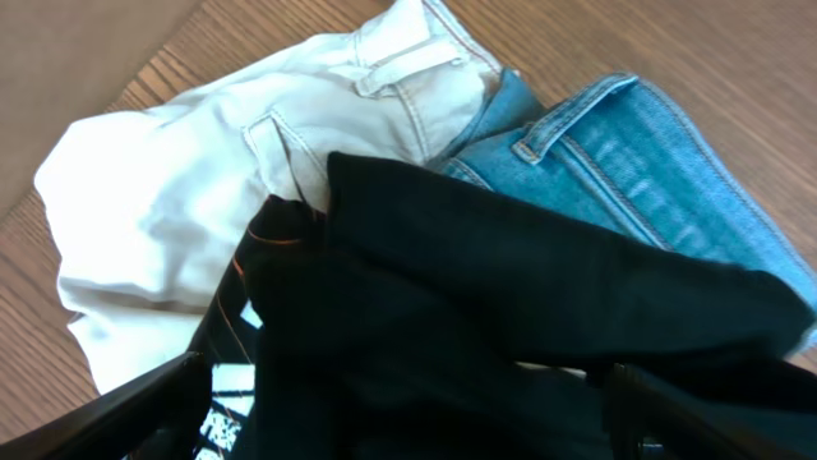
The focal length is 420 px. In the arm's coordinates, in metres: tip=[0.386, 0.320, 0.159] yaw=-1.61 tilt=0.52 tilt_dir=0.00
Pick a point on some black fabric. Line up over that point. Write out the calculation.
Black fabric: pixel (449, 283)
Going straight down, the gripper lands at: (408, 348)
Offset right in the image ~ 0.013 m
Offset up in the image ~ 0.020 m
Image right, in the arm's axes = (cos(yaw), sin(yaw)) = (cos(-1.61), sin(-1.61)) = (-0.039, -0.999)
Image up, in the arm's axes = (-sin(yaw), cos(yaw)) = (0.999, -0.039)
Move = offset right * image right + offset up * image up = 0.013 * (-0.039, -0.999) + 0.020 * (0.999, -0.039) = (0.019, -0.014) m
Target = tip + move = (0.386, 0.320) + (0.019, -0.014) = (0.405, 0.306) m
Length of the move = sqrt(0.019**2 + (-0.014)**2) = 0.024 m
Lined up to begin with (within 0.02 m)? 0.024 >= 0.02, so no
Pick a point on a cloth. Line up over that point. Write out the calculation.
Cloth: pixel (157, 179)
Going straight down, the gripper lands at: (408, 348)
Offset right in the image ~ -0.126 m
Offset up in the image ~ 0.065 m
Image right, in the arm's axes = (cos(yaw), sin(yaw)) = (cos(-1.61), sin(-1.61)) = (-0.039, -0.999)
Image up, in the arm's axes = (-sin(yaw), cos(yaw)) = (0.999, -0.039)
Move = offset right * image right + offset up * image up = -0.126 * (-0.039, -0.999) + 0.065 * (0.999, -0.039) = (0.070, 0.123) m
Target = tip + move = (0.386, 0.320) + (0.070, 0.123) = (0.456, 0.443) m
Length of the move = sqrt(0.070**2 + 0.123**2) = 0.142 m
Lined up to begin with (within 0.02 m)? 0.142 >= 0.02, so no
